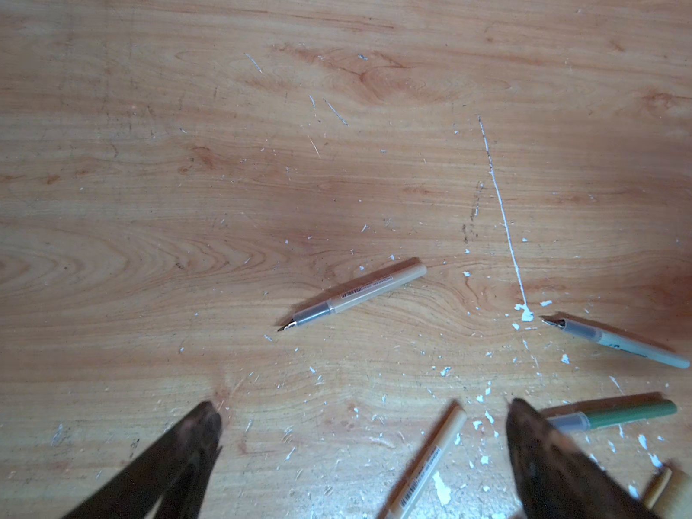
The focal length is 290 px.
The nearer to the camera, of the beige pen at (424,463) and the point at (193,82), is the beige pen at (424,463).
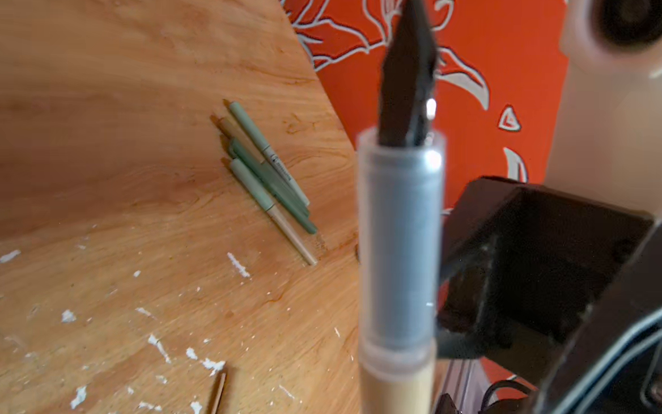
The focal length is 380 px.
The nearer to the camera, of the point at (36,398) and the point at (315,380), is the point at (36,398).
